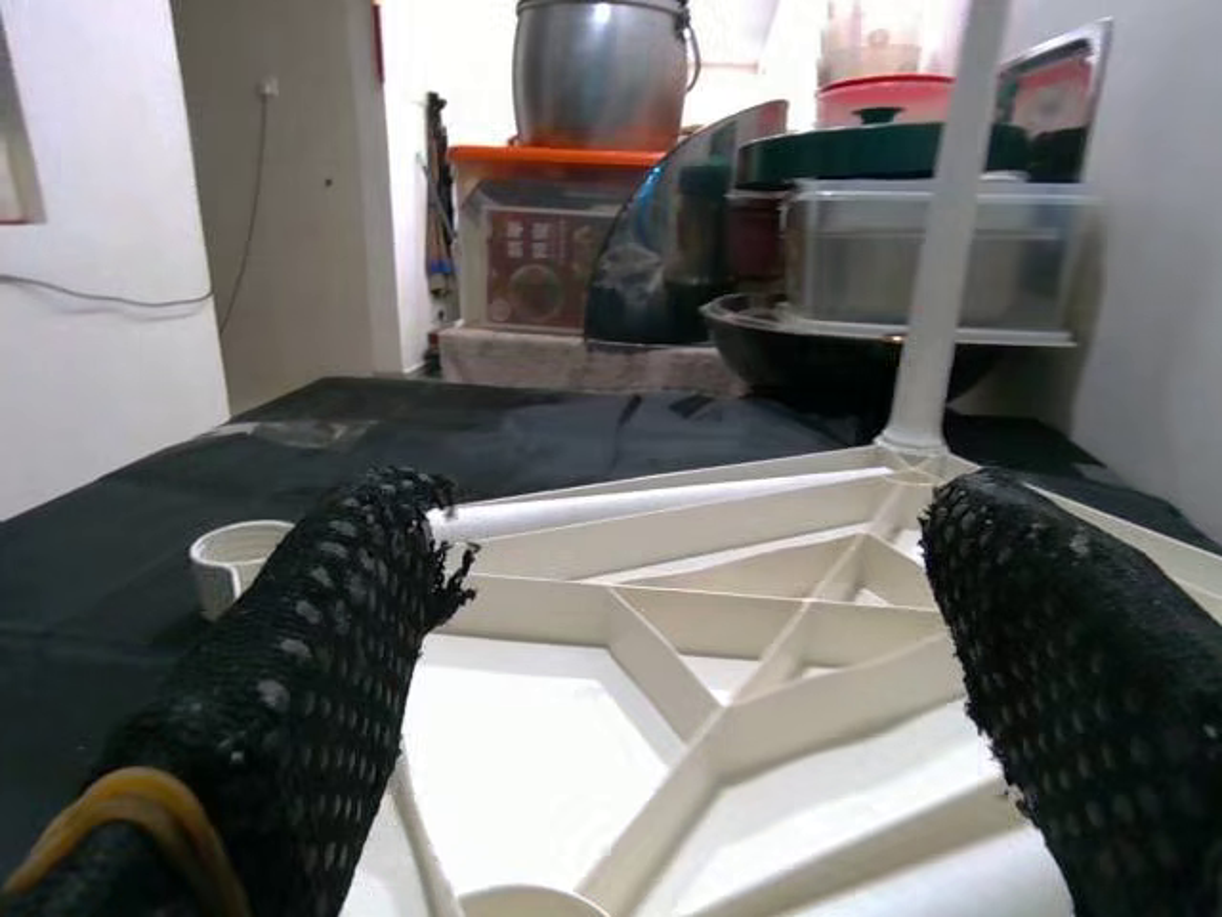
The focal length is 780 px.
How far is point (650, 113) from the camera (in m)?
1.19
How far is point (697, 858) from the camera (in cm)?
23.5
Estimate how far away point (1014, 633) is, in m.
0.08
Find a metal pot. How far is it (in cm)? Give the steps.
Pixel: (600, 67)
Edge pixels: (514, 75), (684, 75)
Apparent size = 684 - 514 = 170 px
True size: about 26.5 cm
Distance from the camera = focal length * true size / apparent size = 780 * 26.5 / 170 = 121.6 cm
